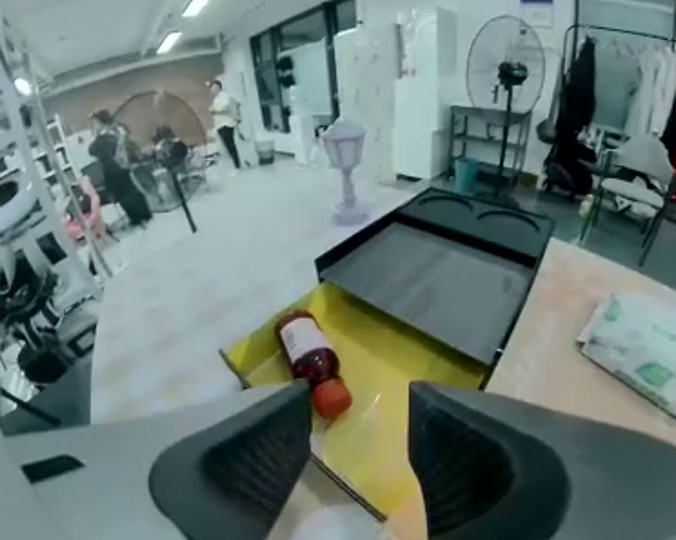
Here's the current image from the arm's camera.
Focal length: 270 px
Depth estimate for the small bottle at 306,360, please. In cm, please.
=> 23.5 cm
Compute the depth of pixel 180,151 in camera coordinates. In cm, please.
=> 154.1 cm
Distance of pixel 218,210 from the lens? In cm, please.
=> 325.0 cm
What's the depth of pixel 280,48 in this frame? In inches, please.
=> 175.2 in
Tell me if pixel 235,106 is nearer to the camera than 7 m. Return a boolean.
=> true
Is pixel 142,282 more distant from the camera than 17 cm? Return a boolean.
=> true
